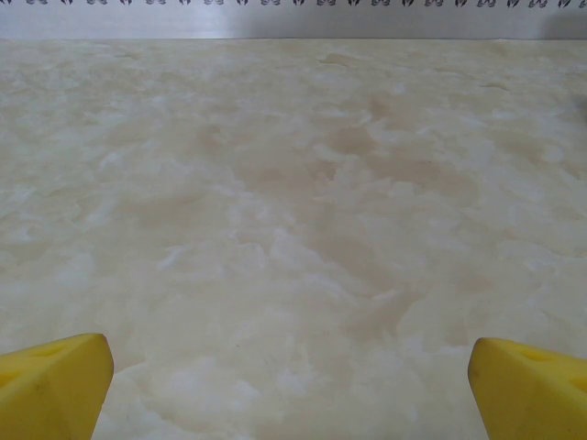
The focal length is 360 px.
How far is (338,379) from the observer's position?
0.16 metres

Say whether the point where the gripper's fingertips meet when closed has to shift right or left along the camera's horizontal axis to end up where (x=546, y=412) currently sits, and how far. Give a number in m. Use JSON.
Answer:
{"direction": "right", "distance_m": 0.049}

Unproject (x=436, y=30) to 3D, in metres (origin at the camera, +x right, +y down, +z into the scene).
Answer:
(0.172, -0.223, 0.414)

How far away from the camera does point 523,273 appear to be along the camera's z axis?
0.647 ft

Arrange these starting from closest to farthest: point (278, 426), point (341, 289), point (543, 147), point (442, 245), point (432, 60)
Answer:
point (278, 426), point (341, 289), point (442, 245), point (543, 147), point (432, 60)

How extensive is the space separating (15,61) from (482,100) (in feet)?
1.48

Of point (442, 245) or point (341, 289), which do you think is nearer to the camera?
point (341, 289)

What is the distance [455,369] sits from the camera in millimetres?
161

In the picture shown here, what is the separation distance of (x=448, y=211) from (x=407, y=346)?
100 millimetres

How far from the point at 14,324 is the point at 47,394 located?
0.422 ft

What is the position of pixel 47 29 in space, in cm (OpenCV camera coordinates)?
(-25.9, -20.9, 38.5)

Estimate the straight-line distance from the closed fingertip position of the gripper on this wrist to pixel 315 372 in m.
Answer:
0.07

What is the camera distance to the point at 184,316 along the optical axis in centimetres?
17.5

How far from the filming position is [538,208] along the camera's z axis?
23.2cm

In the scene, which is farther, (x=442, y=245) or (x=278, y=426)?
(x=442, y=245)

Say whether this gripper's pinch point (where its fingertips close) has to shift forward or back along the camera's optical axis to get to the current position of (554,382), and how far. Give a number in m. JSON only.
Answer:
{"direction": "back", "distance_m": 0.026}

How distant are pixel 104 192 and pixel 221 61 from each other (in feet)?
0.66

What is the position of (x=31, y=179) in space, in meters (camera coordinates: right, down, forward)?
(-0.172, -0.029, 0.239)

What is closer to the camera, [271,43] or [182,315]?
[182,315]

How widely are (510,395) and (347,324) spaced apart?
3.88 inches

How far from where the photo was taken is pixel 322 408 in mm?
149

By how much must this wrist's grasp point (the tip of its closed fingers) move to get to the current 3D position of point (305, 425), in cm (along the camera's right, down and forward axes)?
(0.7, 4.7, 5.0)

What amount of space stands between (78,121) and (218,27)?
7.71 inches

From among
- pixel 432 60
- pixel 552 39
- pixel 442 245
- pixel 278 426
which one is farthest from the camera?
pixel 552 39

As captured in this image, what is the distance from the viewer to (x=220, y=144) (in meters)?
0.27

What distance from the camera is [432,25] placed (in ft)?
1.34

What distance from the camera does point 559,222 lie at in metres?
0.22
